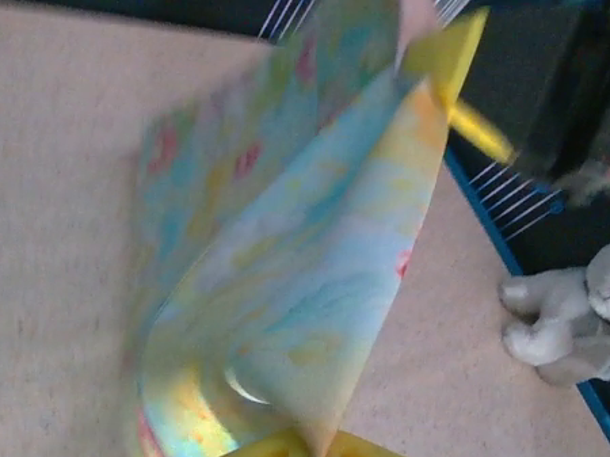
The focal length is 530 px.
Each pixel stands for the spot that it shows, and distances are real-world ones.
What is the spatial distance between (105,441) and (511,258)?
2.099ft

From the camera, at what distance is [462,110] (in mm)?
212

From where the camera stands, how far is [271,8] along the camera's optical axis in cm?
72.9

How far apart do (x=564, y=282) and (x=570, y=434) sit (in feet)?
0.639

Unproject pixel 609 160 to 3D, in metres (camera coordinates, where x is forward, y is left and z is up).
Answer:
(0.179, -0.103, 0.023)

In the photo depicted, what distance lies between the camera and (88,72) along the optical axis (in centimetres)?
55.9

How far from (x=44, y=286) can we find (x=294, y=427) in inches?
15.18

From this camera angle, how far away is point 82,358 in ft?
1.308

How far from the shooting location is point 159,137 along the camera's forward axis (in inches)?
20.68

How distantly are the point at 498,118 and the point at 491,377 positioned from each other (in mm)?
505

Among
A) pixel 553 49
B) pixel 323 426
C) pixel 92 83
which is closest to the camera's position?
pixel 323 426

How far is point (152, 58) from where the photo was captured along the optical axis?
24.44 inches

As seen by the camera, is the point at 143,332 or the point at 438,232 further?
the point at 438,232

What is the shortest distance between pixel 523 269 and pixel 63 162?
2.158 ft

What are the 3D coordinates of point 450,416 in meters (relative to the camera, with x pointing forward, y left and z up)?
(0.564, -0.160, -0.206)

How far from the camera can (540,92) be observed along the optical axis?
0.665 ft

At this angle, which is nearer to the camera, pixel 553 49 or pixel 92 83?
pixel 553 49

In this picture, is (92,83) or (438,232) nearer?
(92,83)

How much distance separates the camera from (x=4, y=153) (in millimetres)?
458

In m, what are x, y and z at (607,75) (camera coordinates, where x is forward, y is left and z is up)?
(0.201, -0.114, 0.057)

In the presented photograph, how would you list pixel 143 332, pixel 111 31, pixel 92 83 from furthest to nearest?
pixel 111 31
pixel 92 83
pixel 143 332

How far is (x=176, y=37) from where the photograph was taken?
66.4cm

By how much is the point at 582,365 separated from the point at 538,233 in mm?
214
